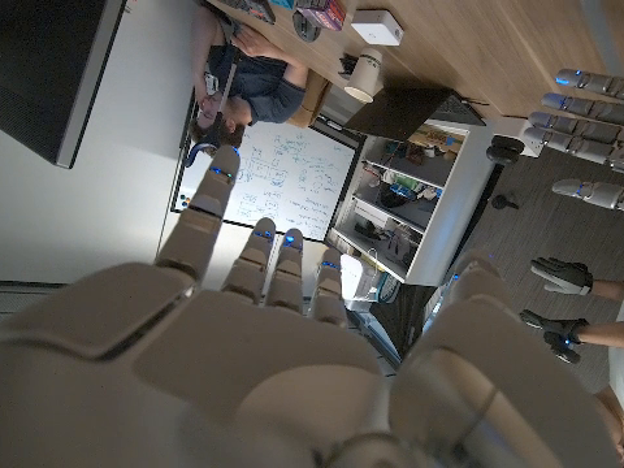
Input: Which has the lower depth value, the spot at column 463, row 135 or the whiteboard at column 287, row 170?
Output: spot at column 463, row 135
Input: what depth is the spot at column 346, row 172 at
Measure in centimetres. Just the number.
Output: 231.5
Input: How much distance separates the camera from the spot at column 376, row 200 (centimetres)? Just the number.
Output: 249.6
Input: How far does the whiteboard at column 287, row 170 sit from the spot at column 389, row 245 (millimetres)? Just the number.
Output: 920
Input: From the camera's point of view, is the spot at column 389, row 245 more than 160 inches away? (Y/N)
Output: N
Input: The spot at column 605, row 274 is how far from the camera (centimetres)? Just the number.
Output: 130.9
